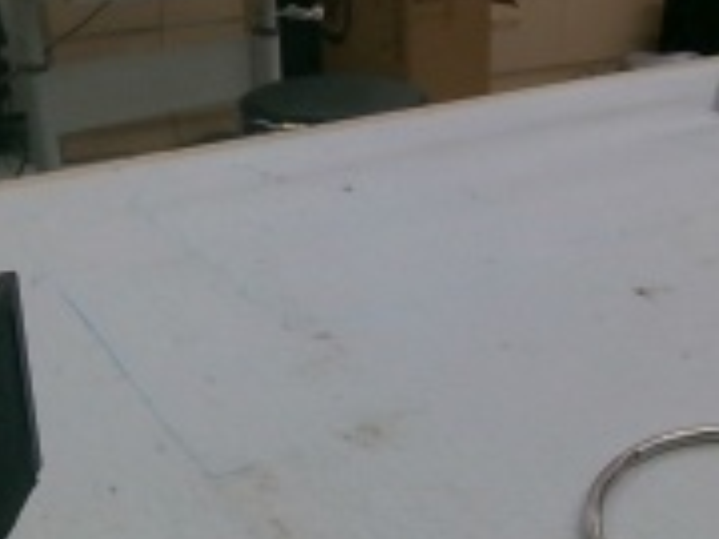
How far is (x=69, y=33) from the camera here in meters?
1.927

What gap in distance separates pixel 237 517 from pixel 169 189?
24.5cm

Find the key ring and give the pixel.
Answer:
[689,477]

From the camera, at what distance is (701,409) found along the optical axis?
0.780 ft

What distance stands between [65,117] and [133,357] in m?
1.856

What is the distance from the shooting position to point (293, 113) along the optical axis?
1327 mm

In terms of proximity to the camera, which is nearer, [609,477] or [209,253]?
[609,477]

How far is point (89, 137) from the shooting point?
6.672 ft

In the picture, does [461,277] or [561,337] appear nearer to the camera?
[561,337]

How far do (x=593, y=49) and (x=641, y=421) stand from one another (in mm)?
3073

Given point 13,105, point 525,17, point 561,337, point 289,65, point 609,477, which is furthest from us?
point 525,17

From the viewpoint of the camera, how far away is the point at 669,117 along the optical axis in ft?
1.748

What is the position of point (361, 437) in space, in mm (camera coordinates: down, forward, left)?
(44, 227, 0)

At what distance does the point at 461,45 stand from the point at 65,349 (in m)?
2.169

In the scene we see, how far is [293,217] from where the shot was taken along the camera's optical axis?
380 millimetres

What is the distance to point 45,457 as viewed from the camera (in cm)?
22.1

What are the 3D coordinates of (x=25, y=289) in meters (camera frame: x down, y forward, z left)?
(0.007, 0.314, 0.121)

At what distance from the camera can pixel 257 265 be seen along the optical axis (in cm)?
33.2
